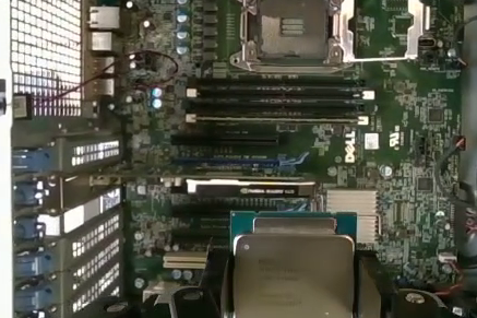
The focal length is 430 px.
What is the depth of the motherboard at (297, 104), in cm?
36.4
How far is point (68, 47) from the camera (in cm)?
30.9
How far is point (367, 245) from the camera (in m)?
0.367
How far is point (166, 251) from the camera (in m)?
0.370
